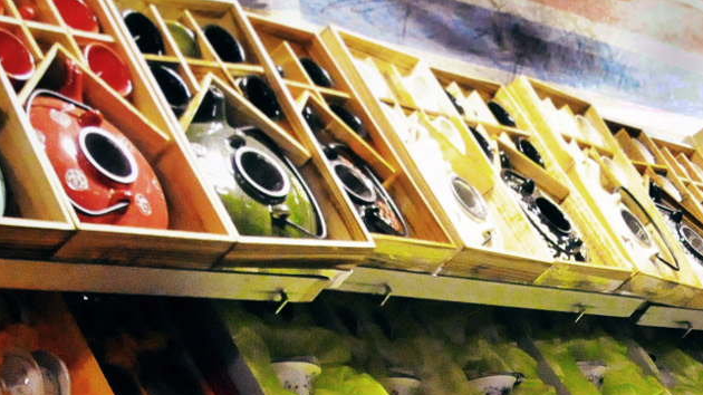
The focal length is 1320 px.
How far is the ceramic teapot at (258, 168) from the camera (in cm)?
209.0
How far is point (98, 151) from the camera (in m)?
1.897
